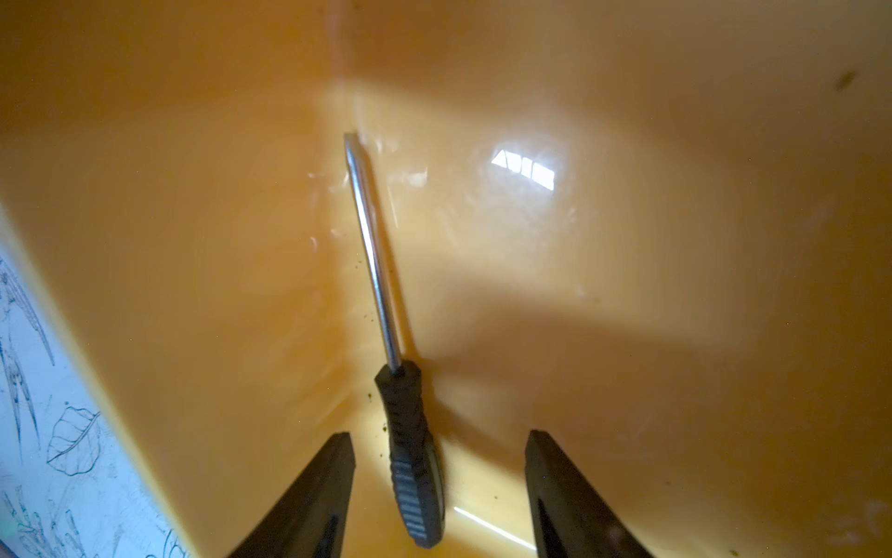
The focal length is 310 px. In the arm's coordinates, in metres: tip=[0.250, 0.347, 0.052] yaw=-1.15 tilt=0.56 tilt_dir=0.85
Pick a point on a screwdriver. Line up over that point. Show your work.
Screwdriver: at (410, 449)
Where the gripper would land: (454, 423)
Error right in the picture ≈ -0.014 m
Error up in the picture ≈ -0.007 m
Picture right, in the arm's axes = (cos(yaw), sin(yaw)) = (cos(-1.15), sin(-1.15)) = (0.408, -0.913)
Picture up, in the arm's axes = (-sin(yaw), cos(yaw)) = (0.913, 0.408)
Move = error right × picture right + error up × picture up = -0.014 × (0.408, -0.913) + (-0.007) × (0.913, 0.408) = (-0.012, 0.010) m
Target = tip + move = (0.250, 0.347) + (-0.012, 0.010) = (0.238, 0.357) m
Distance to move = √((-0.012)² + 0.010²) = 0.016 m
Already lined up (within 0.02 m)? 0.016 < 0.02, so yes
